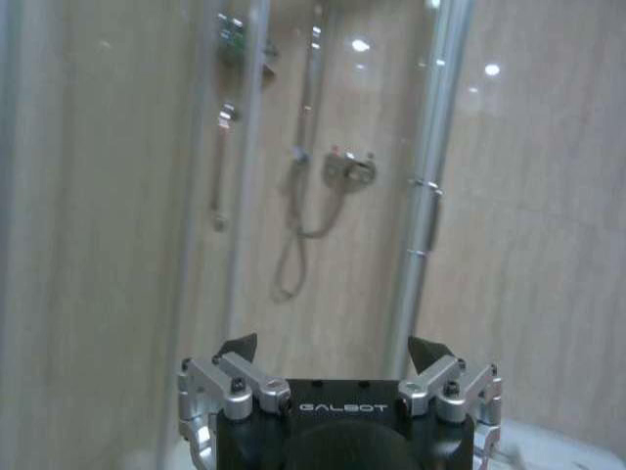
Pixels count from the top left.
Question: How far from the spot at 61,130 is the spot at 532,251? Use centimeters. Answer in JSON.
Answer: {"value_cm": 154.9}

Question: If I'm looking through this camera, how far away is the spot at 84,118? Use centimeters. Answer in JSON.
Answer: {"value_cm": 72.5}

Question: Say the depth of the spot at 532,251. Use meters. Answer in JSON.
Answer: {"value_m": 1.277}

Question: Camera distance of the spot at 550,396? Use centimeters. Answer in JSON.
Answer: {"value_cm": 129.1}

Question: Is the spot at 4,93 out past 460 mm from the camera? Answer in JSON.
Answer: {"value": true}

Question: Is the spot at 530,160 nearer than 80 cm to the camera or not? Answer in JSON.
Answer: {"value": false}

